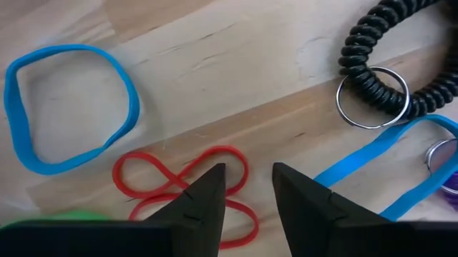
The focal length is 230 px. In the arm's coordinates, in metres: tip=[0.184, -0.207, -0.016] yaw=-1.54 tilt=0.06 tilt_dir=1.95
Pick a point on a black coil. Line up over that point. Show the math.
Black coil: at (391, 11)
Going straight down, the gripper lands at: (252, 170)
Error right in the image ≈ 0.044 m
Error up in the image ≈ 0.067 m
Image right, in the arm's axes = (cos(yaw), sin(yaw)) = (cos(-1.54), sin(-1.54)) = (0.031, -1.000)
Image up, in the arm's axes = (-sin(yaw), cos(yaw)) = (1.000, 0.031)
Move = error right × image right + error up × image up = 0.044 × (0.031, -1.000) + 0.067 × (1.000, 0.031) = (0.068, -0.042) m
Target = tip + move = (0.184, -0.207) + (0.068, -0.042) = (0.252, -0.249) m
Distance to move = √(0.068² + (-0.042)²) = 0.080 m
Lined up before the move (within 0.02 m)? 0.080 ≥ 0.02, so no
